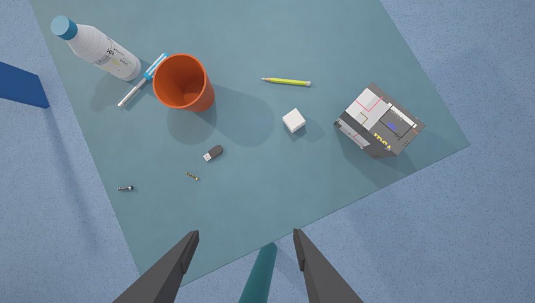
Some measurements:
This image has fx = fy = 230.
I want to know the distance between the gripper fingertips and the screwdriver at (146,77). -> 424mm.
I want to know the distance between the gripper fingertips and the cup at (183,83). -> 371mm.
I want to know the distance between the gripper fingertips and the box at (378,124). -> 254mm.
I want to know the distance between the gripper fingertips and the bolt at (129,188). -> 385mm.
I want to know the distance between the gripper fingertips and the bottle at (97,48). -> 405mm.
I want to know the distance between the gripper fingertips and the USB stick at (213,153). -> 298mm.
